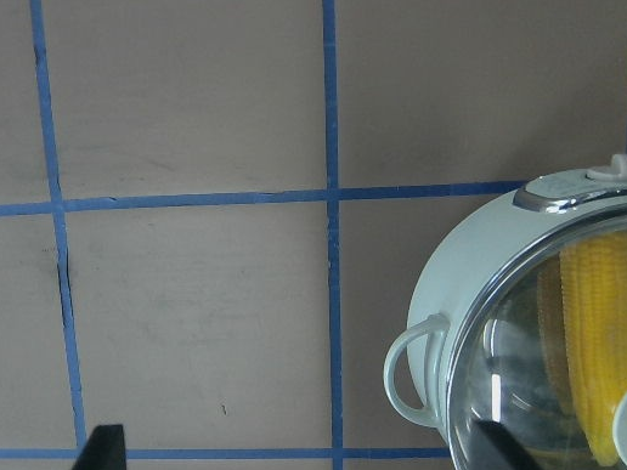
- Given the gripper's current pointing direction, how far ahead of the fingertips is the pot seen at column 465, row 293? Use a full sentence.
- Moving straight along its axis, the tool tip reaches the level of the pot seen at column 465, row 293 after 21 centimetres.
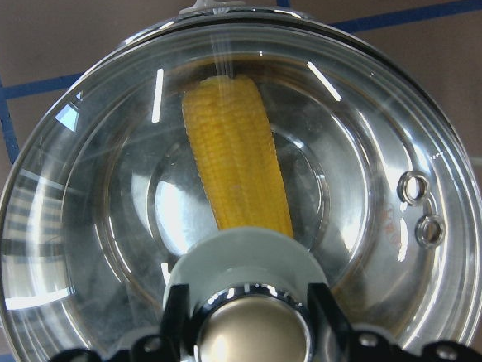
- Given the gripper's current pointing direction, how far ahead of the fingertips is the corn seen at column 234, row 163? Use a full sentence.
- Moving straight along its axis, the tool tip reaches the level of the corn seen at column 234, row 163 after 7 centimetres.
